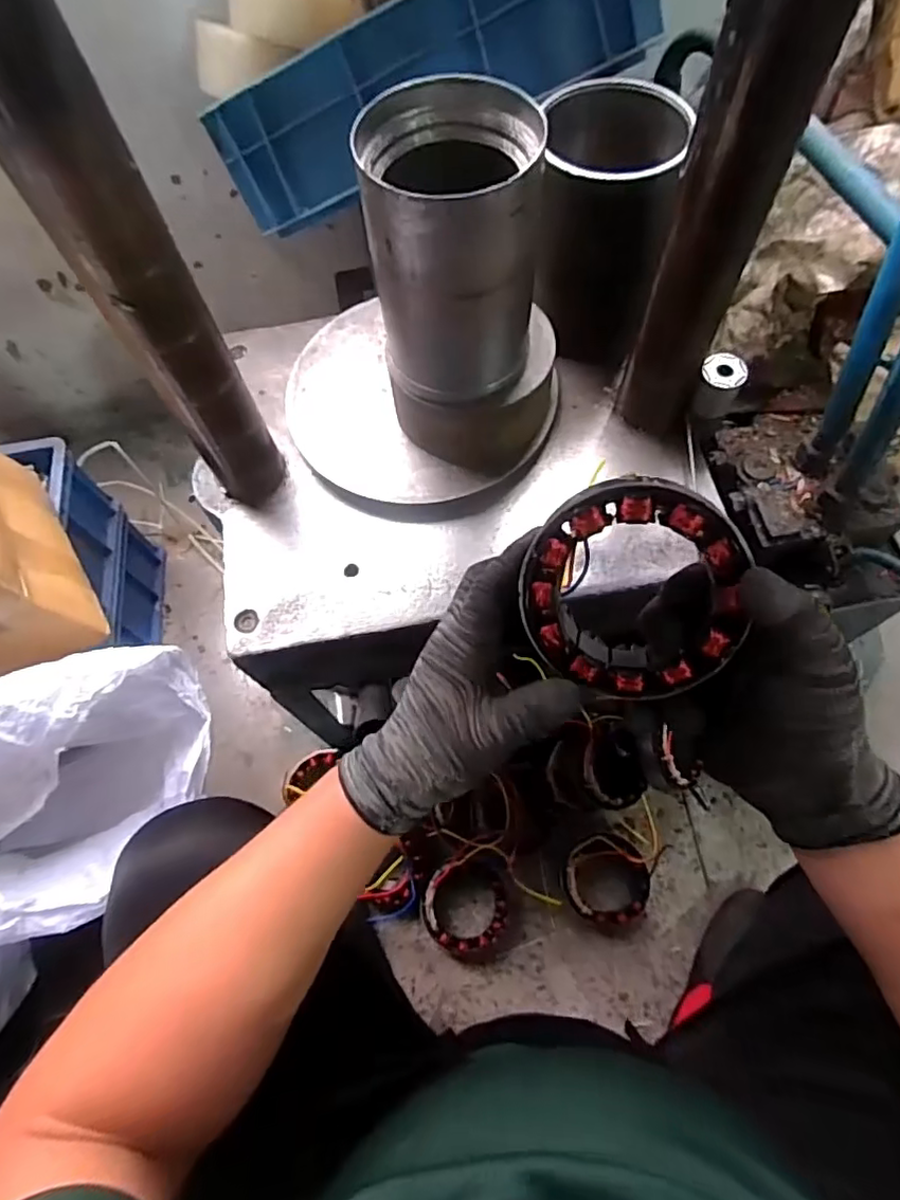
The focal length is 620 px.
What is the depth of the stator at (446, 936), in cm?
81.0
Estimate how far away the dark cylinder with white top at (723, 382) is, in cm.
55.8
